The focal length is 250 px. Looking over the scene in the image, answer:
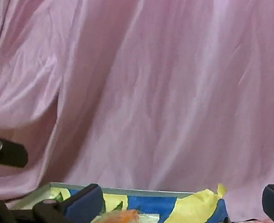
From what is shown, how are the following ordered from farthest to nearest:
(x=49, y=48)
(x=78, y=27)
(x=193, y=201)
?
1. (x=49, y=48)
2. (x=78, y=27)
3. (x=193, y=201)

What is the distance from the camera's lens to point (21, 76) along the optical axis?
1.764 feet

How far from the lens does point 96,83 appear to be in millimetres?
571

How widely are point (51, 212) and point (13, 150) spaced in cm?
11.5

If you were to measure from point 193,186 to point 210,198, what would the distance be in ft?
0.33

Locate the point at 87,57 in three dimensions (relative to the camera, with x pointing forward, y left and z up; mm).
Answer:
(501, 105, 110)

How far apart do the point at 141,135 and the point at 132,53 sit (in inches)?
7.79

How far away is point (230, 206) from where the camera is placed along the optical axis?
51.3 centimetres

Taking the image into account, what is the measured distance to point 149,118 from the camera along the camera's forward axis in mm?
544

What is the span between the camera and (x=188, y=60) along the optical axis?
0.50 meters

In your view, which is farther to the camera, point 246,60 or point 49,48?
point 49,48

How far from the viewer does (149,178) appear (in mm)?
525

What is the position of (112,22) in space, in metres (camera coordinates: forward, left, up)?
(0.553, 0.061, 0.205)

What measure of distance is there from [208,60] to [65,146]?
362mm

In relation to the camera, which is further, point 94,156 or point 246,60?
point 94,156

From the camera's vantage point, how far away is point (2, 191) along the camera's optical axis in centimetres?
44.9

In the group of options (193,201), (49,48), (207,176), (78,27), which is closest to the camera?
(193,201)

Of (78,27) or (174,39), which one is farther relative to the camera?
(174,39)

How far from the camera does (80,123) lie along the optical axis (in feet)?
1.89

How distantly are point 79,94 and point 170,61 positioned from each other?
20.5cm

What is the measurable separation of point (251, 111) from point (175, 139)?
0.18 m

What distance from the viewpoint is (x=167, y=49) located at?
1.775 feet

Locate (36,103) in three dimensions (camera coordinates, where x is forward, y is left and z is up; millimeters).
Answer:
(469, 202, 17)
